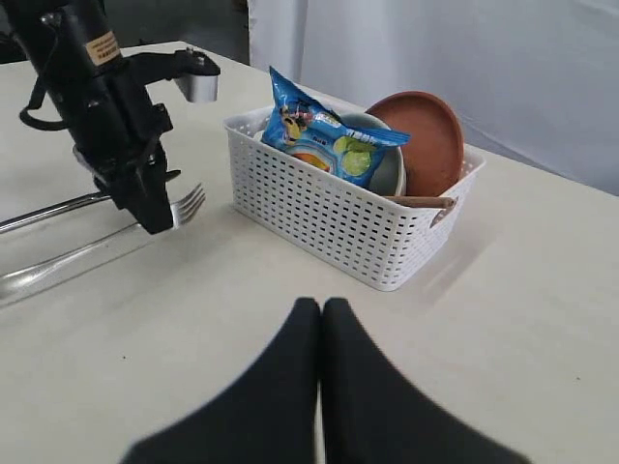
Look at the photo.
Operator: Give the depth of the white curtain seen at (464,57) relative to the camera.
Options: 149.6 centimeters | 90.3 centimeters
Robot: 90.3 centimeters
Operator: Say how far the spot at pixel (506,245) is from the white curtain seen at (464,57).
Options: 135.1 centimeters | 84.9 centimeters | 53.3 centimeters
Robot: 53.3 centimeters
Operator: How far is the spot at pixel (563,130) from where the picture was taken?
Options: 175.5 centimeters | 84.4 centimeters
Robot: 84.4 centimeters
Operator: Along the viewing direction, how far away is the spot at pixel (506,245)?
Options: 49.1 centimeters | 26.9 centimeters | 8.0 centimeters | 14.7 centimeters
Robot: 49.1 centimeters
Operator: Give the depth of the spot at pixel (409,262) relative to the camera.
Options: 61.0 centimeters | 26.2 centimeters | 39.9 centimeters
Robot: 39.9 centimeters
